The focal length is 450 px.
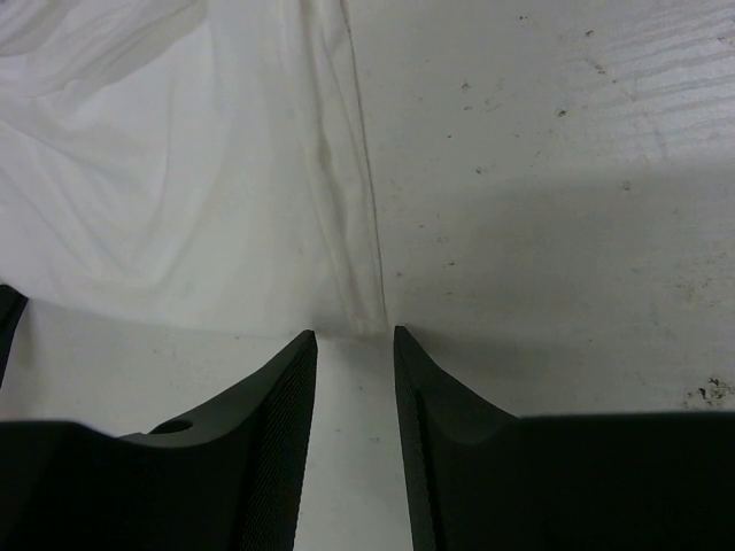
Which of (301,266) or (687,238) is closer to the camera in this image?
(687,238)

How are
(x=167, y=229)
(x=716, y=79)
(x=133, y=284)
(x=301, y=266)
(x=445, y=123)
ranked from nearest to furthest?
(x=716, y=79), (x=445, y=123), (x=301, y=266), (x=167, y=229), (x=133, y=284)

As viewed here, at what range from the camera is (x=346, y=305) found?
0.162 metres

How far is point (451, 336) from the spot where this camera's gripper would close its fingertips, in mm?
32

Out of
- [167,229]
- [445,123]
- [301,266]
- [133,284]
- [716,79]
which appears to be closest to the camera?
[716,79]

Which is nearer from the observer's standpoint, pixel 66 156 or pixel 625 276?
pixel 625 276

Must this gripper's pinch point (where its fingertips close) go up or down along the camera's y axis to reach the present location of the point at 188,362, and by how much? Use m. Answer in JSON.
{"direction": "down", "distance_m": 0.023}

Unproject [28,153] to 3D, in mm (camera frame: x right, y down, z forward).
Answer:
(-219, -81, 287)

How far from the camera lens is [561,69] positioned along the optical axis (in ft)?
0.356

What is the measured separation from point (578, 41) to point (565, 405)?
0.093m

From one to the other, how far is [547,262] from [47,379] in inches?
15.19

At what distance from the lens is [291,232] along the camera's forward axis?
6.67 inches

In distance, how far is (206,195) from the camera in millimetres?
193

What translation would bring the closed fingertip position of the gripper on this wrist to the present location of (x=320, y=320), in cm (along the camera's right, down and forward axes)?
(-1.3, -0.4, 2.1)

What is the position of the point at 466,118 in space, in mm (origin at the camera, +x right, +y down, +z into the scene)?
(27, -44, 124)

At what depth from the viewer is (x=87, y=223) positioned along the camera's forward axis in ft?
0.852

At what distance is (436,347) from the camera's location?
0.144 m

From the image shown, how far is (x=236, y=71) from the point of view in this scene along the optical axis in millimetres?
169

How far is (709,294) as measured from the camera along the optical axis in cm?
10.1

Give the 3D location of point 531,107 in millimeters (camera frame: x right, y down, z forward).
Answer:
(41, -44, 114)

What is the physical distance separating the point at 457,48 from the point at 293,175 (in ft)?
0.232

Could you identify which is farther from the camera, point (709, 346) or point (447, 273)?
point (447, 273)

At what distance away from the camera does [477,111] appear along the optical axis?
0.122m

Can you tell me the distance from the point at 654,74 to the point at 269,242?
132mm

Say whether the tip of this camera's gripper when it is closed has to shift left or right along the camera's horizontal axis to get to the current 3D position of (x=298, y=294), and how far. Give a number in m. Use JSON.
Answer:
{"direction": "left", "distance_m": 0.023}

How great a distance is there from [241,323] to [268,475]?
0.425 feet

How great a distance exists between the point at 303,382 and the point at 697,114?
0.106m
